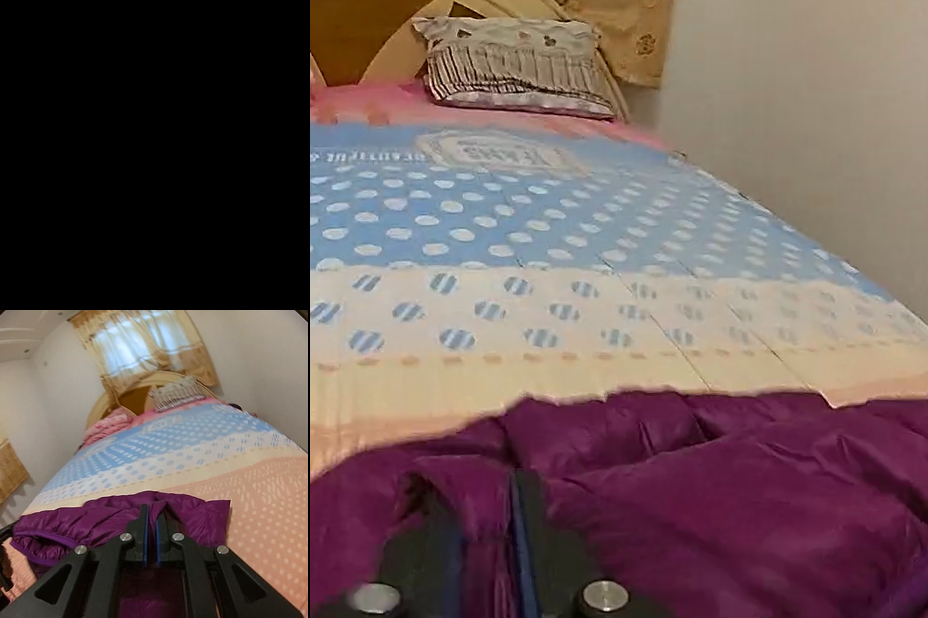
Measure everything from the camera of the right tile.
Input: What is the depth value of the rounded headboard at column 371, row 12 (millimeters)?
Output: Around 1396 millimeters.
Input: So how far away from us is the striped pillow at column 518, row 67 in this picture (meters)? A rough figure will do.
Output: Maybe 1.47 meters.
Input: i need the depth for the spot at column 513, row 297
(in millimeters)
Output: Estimated at 534 millimeters.
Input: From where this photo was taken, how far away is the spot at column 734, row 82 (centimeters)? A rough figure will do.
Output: It's about 202 centimeters away.
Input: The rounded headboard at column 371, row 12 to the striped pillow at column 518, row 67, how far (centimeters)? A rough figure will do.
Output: Around 48 centimeters.
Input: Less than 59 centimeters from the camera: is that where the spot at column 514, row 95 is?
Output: no
